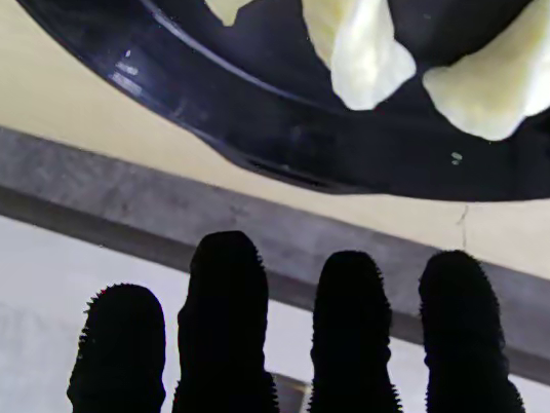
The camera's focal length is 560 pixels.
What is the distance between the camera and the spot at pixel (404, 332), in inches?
18.5 in, roughly.
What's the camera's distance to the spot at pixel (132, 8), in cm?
Estimated at 22.9 cm.
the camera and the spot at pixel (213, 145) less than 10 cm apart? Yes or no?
no
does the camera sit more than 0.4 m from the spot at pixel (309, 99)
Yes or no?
no
